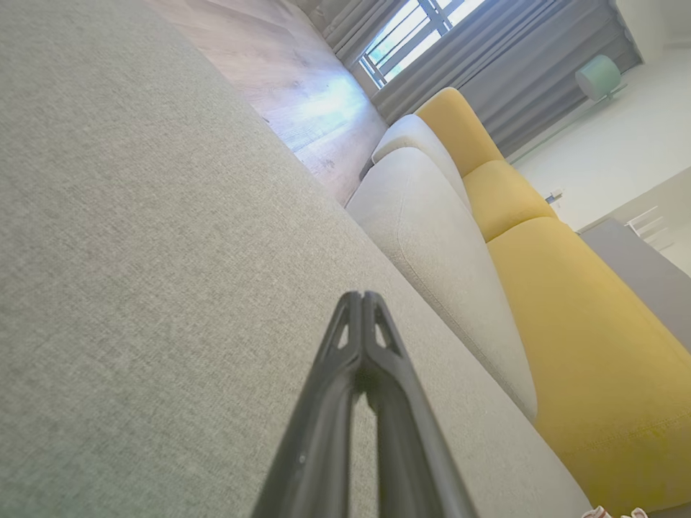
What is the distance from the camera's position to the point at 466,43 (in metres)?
3.102

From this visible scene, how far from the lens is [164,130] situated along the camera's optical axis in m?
0.232

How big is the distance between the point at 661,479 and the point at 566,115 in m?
3.349

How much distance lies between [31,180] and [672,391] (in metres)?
0.989

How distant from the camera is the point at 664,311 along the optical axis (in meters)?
1.104

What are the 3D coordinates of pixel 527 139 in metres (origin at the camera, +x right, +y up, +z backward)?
(1.735, 1.148, -3.320)

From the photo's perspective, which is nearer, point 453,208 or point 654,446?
point 654,446

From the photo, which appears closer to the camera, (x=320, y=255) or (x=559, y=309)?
(x=320, y=255)

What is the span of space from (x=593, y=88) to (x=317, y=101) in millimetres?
2235

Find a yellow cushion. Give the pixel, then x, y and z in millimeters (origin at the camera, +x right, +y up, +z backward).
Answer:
(603,360), at (617, -242, -796)

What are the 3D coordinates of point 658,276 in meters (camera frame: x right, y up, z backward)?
(1.162, -0.064, -1.227)

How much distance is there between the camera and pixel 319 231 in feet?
1.019

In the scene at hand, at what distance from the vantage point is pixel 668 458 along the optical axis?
2.100 feet

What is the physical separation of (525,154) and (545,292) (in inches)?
96.89

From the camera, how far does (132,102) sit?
0.740 feet

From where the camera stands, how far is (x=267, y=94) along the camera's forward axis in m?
1.450

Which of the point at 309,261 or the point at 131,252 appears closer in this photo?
the point at 131,252

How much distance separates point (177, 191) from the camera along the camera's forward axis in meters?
0.207
